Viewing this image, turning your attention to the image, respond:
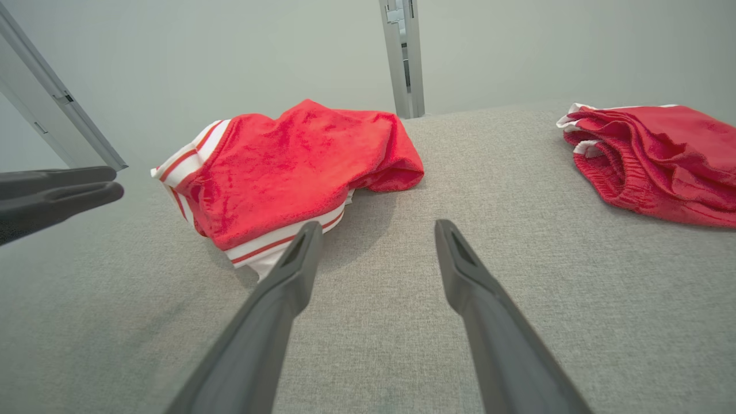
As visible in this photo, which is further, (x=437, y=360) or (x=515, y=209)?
(x=515, y=209)

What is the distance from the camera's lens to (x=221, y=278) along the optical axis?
260 millimetres

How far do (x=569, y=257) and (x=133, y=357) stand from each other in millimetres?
352

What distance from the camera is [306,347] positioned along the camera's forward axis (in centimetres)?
20.0

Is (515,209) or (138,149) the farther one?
(138,149)

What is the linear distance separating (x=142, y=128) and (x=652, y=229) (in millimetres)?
1181

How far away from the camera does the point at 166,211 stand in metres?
0.371

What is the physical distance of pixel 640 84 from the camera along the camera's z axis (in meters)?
0.648

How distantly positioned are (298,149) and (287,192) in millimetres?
45

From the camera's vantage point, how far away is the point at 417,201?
28.4cm

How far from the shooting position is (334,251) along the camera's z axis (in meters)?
0.254

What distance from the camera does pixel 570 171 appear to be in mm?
277

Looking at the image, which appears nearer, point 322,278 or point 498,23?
point 322,278

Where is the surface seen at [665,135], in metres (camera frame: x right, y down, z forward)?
(0.226, -0.054, 0.205)

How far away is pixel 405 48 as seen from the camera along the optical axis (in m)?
0.676

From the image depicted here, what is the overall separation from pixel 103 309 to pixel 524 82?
2.843 feet

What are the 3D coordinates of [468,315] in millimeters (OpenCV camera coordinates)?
(28, 30, 77)

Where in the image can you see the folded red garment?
(661, 167)
